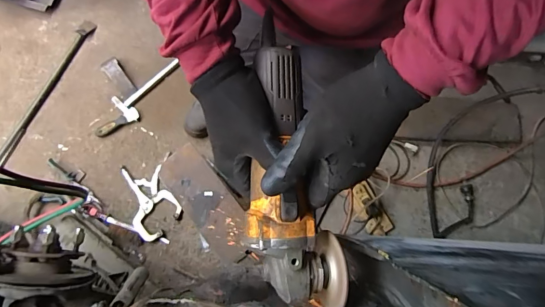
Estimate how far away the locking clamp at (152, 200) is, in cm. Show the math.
Edges: (154, 171), (168, 242)
Real size ≈ 23.7 cm
Size in the image = √((168 − 154)² + (242 − 171)²) = 72 px
Focal length ≈ 370 px
Depth = focal length × real size ÷ size in the image = 370 × 23.7 ÷ 72 = 121.8 cm
